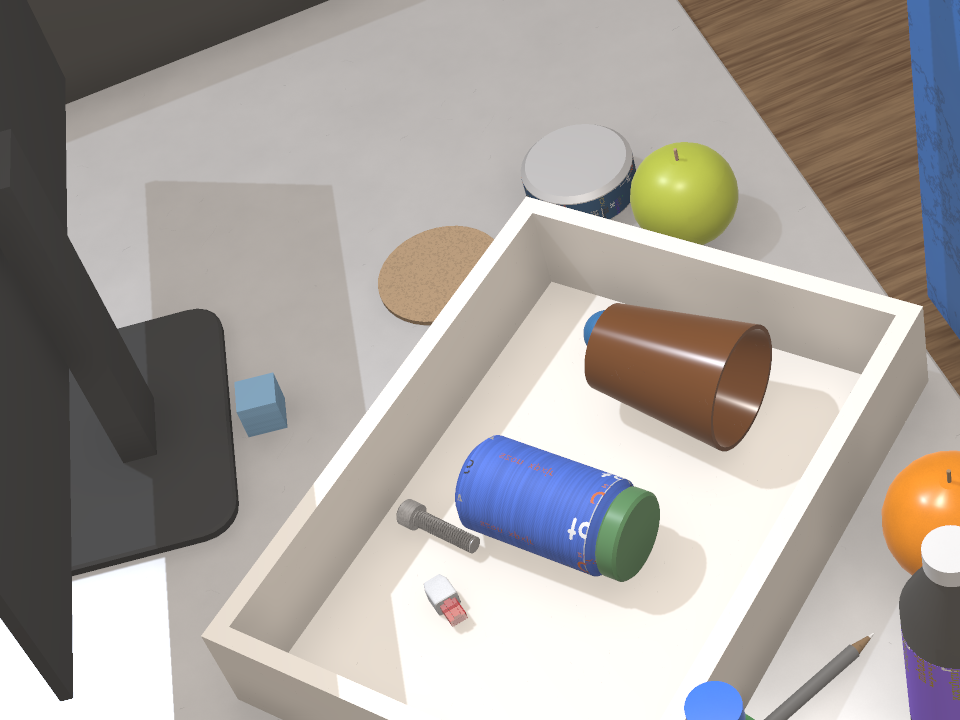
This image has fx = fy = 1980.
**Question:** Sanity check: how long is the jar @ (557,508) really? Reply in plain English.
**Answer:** The physical length of the jar @ (557,508) comes to roughly 13 centimeters.

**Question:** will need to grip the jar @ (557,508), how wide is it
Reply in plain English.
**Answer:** The jar @ (557,508) is approximately 6 centimeters in width.

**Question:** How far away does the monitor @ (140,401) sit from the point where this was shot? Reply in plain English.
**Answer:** From the viewpoint of this photo, the monitor @ (140,401) is 140 centimeters away.

